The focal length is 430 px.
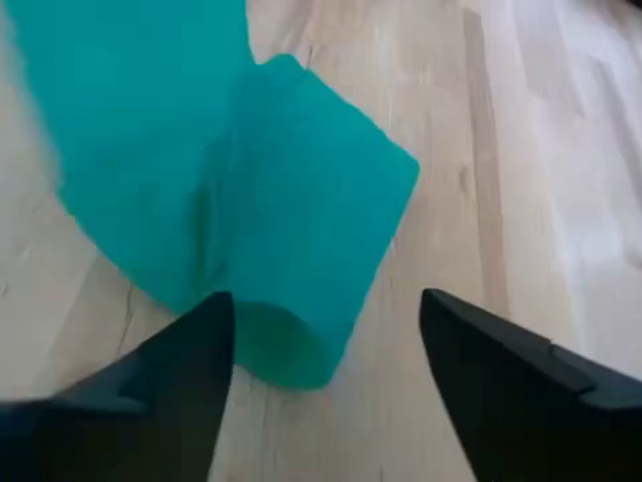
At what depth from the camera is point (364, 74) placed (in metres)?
0.204

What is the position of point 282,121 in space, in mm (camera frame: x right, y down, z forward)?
(-14, -44, 156)

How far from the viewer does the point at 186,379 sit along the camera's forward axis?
0.218ft

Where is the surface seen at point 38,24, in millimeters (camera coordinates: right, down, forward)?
(-96, -74, 137)

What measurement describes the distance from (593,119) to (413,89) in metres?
0.139

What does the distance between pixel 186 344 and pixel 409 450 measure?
8.4 centimetres

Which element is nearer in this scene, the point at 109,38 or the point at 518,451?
the point at 518,451

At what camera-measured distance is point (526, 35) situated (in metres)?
0.302

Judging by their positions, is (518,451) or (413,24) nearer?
(518,451)

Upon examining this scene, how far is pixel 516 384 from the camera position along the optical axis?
0.070m

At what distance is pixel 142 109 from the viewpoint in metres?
0.134

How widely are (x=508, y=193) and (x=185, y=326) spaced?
0.174 meters

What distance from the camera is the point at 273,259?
128 millimetres

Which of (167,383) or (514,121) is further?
(514,121)

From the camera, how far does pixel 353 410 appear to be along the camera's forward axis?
4.88 inches

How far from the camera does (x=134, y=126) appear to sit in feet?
0.426

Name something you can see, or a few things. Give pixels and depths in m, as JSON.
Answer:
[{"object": "bandage", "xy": [249, 213], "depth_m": 0.132}]

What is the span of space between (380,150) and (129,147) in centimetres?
9.4
